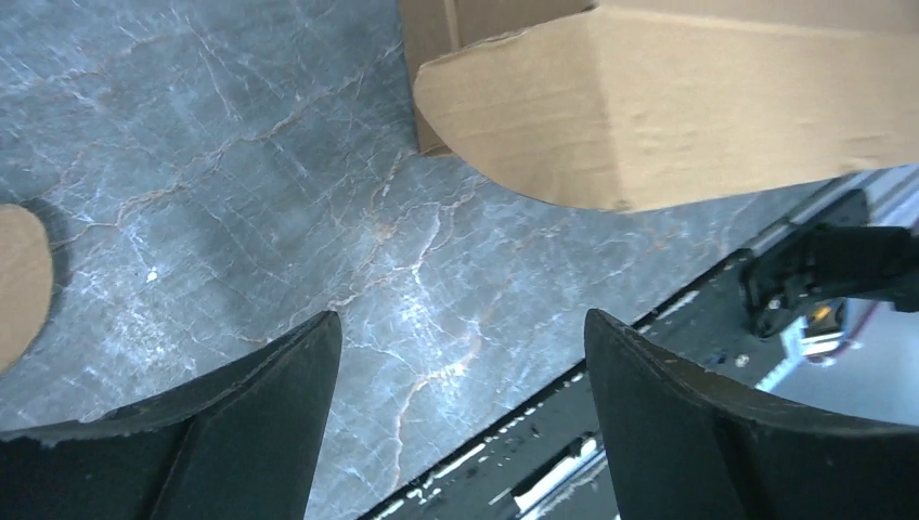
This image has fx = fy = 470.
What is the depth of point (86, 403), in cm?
19.6
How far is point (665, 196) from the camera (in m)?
0.14
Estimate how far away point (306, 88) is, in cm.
22.8
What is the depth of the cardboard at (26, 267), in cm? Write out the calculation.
Actual size ≈ 5.4 cm
Edges: (26, 210), (26, 348)
Apparent size = 348 - 210 = 138 px
Depth = focal length × actual size / apparent size = 470 × 5.4 / 138 = 18.4 cm
